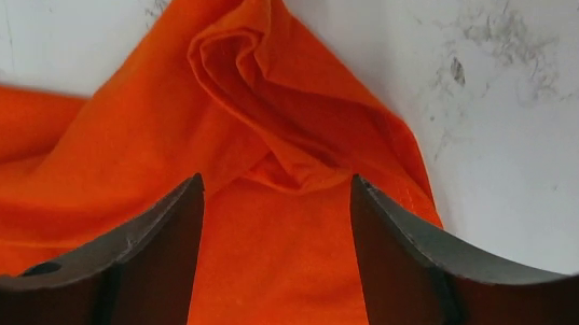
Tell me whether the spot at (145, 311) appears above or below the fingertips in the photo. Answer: below
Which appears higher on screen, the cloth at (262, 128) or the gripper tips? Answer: the cloth at (262, 128)
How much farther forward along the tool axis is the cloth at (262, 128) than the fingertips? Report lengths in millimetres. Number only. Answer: 50
